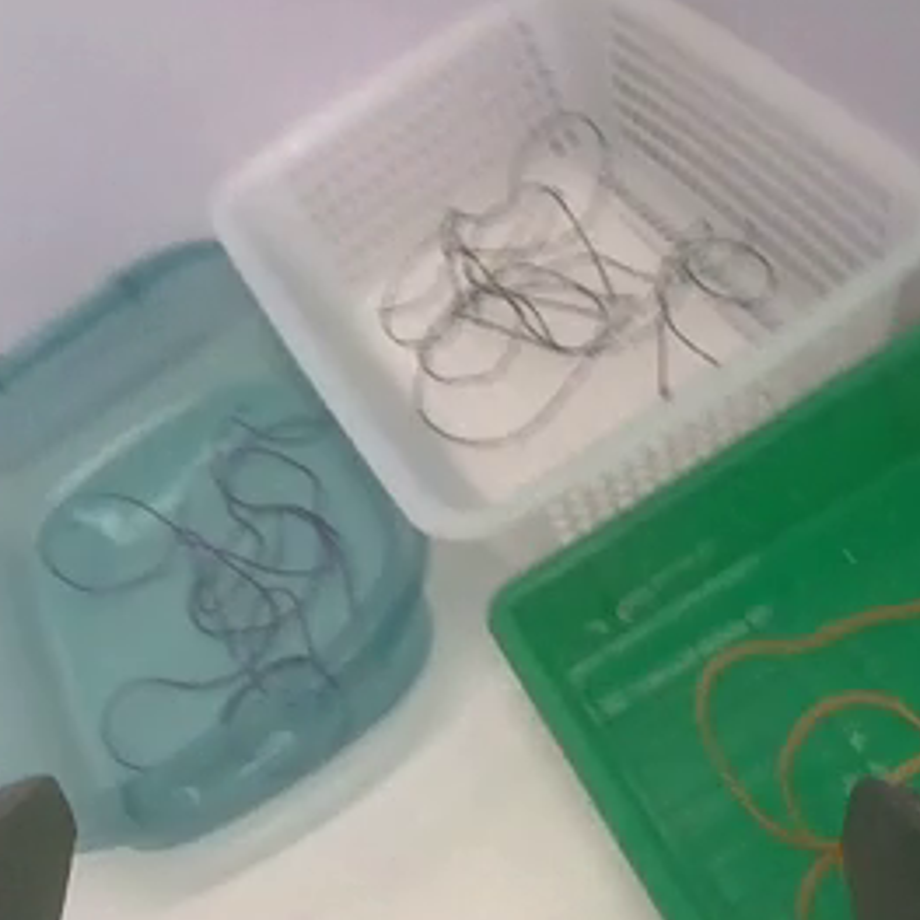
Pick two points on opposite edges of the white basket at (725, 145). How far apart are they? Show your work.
Physical span ~ 26.8 cm
Edge pixels: (331, 404), (811, 90)
Apparent span = sqrt((811 - 331)**2 + (404 - 90)**2) = 574 px
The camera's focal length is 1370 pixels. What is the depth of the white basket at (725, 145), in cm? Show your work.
Distance = focal length * physical span / apparent span = 1370 * 26.8 / 574 = 64.0 cm
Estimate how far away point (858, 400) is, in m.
0.592
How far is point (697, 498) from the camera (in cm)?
59.5
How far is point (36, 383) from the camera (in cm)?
83.2
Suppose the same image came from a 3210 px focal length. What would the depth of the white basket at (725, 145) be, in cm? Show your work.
Distance = focal length * physical span / apparent span = 3210 * 26.8 / 574 = 149.9 cm
